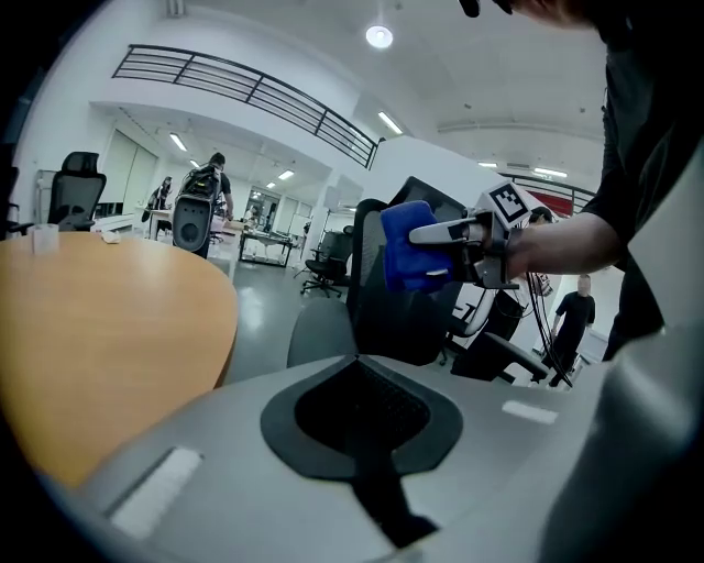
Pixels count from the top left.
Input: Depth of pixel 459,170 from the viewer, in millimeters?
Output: The camera is 2269 millimeters from pixel 459,170.
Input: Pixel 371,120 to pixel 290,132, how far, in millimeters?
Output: It comes to 4315 millimeters.
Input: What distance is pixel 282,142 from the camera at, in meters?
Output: 2.550 meters.
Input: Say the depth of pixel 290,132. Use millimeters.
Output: Somewhere near 2571 millimeters.
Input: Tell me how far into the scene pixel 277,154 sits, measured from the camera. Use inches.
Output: Somewhere near 119.9 inches.
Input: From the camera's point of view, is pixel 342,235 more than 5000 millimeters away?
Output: Nope
